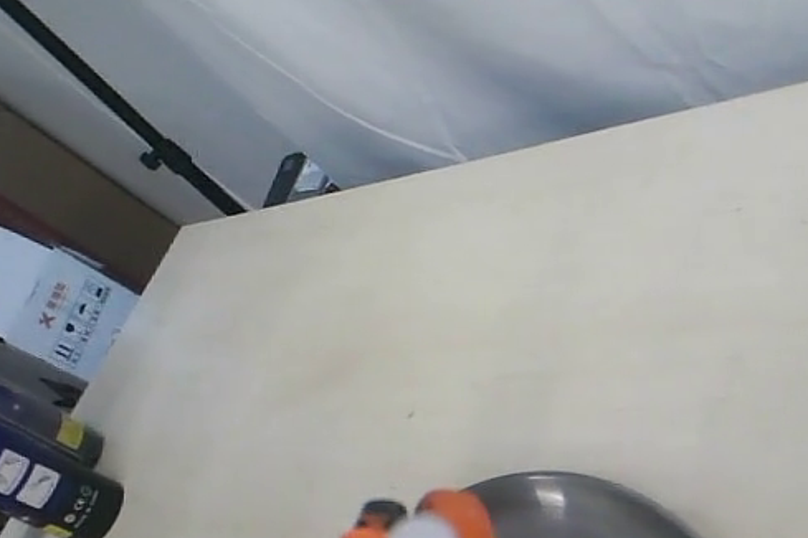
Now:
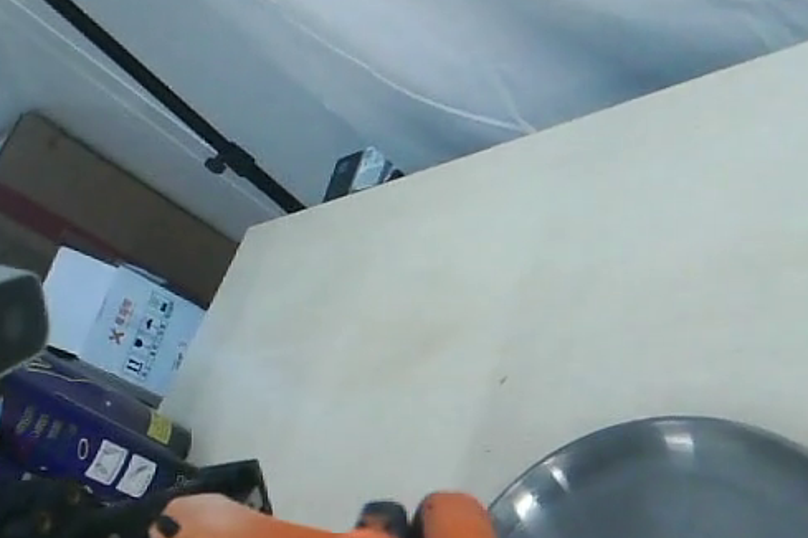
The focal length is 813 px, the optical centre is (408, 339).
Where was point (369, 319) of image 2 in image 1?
[289, 338]
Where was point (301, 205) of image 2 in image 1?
[240, 207]
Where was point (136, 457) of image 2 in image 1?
[38, 467]
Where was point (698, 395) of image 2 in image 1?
[586, 452]
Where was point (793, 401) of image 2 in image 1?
[671, 468]
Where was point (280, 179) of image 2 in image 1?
[217, 178]
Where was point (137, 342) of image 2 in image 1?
[69, 327]
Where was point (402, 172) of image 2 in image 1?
[336, 186]
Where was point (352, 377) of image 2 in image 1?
[267, 396]
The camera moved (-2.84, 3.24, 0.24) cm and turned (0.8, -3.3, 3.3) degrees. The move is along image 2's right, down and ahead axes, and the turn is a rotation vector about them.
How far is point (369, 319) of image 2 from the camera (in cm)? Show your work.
Match in image 1: (289, 338)
Lens distortion: small
Without the rotation = (289, 338) rotated by (-0.8, 3.3, -3.3) degrees = (337, 355)
Shift in y = 355 − 319 = 36 px
Pixels from centre = 355 − 339 = 16 px
Depth = (focal length × move down − pixels from centre × move ahead) / shift = (813 × 3.24 − 16 × 0.24) / 36 = (2634.12 − 3.84) / 36 = 2630.28 / 36 = 73.1 cm
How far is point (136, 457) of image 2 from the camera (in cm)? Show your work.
Match in image 1: (38, 467)
Lens distortion: small
Without the rotation = (38, 467) rotated by (-0.8, 3.3, -3.3) degrees = (100, 495)
Shift in y = 495 − 457 = 38 px
Pixels from centre = 495 − 339 = 156 px
Depth = (focal length × move down − pixels from centre × move ahead) / shift = (813 × 3.24 − 156 × 0.24) / 38 = (2634.12 − 37.44) / 38 = 2596.68 / 38 = 68.3 cm
